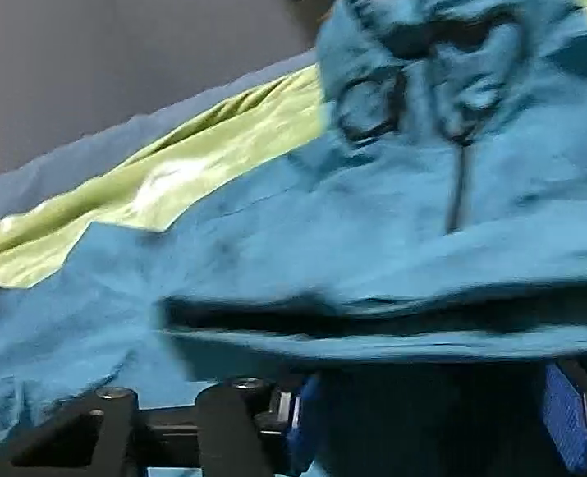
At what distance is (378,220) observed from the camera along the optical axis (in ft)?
1.432

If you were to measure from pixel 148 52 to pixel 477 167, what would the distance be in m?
2.511

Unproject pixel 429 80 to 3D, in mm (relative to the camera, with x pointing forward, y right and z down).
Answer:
(532, 121, -145)

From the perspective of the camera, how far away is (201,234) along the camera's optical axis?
536mm

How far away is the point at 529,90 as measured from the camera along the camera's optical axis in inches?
17.45

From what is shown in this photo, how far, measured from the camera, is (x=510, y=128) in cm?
44.3

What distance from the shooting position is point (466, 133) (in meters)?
0.476

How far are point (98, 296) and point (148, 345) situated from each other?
0.100m

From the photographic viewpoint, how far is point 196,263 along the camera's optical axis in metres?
0.499

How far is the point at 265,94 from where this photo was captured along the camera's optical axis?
0.856m

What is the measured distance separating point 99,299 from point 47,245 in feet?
0.936

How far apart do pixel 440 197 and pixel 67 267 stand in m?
0.351

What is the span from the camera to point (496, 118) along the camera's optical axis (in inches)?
17.90

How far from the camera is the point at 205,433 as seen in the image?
0.086 meters

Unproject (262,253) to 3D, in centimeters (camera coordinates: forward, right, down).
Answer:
(46.5, -2.4, 1.1)

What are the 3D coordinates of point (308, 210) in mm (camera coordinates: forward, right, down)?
(492, 12, -22)
